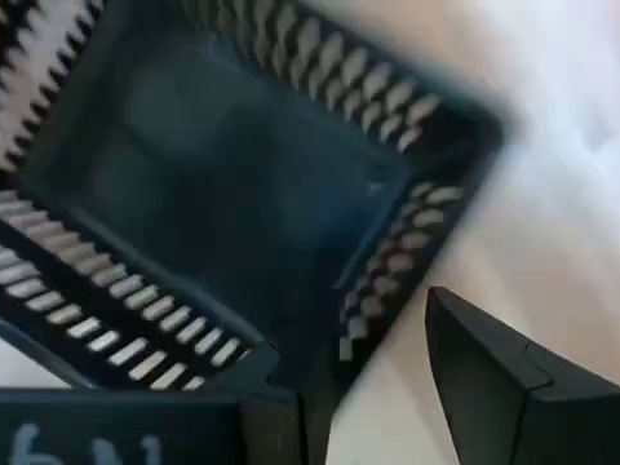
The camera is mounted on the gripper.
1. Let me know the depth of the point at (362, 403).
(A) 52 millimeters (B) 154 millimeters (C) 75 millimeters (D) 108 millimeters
B
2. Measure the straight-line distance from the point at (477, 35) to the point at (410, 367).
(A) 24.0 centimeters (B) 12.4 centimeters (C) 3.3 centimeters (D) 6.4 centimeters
B
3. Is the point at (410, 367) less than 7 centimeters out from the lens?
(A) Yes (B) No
B
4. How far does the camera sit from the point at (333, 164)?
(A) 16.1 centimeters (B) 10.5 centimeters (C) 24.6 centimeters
A
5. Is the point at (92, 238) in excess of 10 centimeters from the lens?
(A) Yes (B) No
A
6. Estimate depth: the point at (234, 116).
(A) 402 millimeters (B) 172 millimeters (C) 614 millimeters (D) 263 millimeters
B
